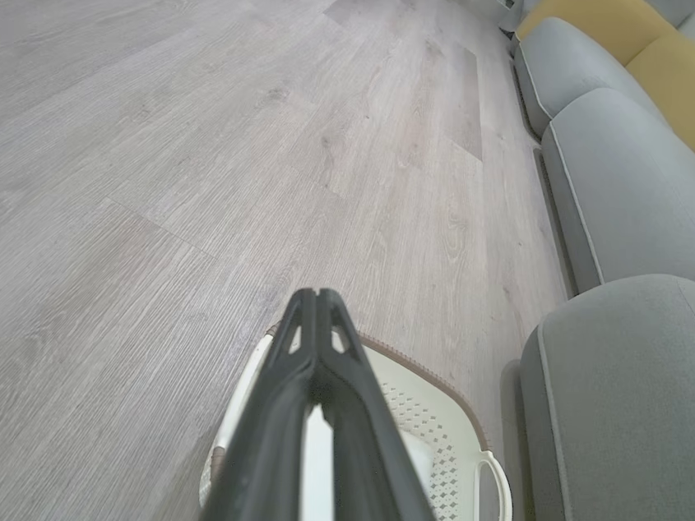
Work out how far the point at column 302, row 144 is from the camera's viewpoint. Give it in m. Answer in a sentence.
From where the picture was taken, the point at column 302, row 144 is about 0.912 m away.
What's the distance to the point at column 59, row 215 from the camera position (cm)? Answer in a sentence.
The distance between the lens and the point at column 59, row 215 is 52.7 cm.
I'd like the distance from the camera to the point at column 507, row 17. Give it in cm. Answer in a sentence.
The point at column 507, row 17 is at a depth of 322.9 cm.
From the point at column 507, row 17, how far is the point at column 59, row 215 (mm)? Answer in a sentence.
A string stretched from the point at column 507, row 17 to the point at column 59, row 215 would measure 3719 mm.
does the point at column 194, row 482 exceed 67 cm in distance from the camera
no
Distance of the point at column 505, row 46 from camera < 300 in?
yes
